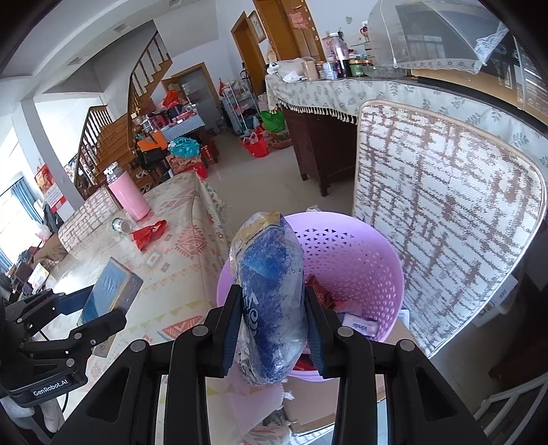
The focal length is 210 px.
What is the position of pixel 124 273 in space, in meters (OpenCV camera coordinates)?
(-0.125, 0.032, 0.147)

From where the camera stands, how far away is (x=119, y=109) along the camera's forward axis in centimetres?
322.7

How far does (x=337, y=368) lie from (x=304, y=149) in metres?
1.591

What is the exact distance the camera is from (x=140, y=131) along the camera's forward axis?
7.388ft

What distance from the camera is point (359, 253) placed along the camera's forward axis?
0.942ft

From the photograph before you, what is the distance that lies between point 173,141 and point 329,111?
7.179 ft

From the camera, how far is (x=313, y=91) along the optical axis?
910mm

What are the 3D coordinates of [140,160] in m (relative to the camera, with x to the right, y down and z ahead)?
(-1.717, -1.014, 2.279)

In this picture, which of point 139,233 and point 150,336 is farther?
point 139,233

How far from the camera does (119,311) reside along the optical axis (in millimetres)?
131

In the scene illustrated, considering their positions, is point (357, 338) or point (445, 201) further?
point (445, 201)

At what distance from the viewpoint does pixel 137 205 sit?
1.680ft

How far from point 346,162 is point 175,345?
5.479 ft

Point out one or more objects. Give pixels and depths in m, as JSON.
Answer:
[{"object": "crinkled glossy plastic wrapper", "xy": [270, 301], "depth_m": 0.092}, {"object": "woven chair cushion", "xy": [445, 212], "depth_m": 0.259}, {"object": "smooth lilac perforated plastic basket", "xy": [346, 253], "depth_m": 0.311}]

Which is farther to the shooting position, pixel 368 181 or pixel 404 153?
pixel 368 181

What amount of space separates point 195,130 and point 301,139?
191.0cm

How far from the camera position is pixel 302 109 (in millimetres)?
1119

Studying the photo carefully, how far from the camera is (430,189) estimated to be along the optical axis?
27.6 cm
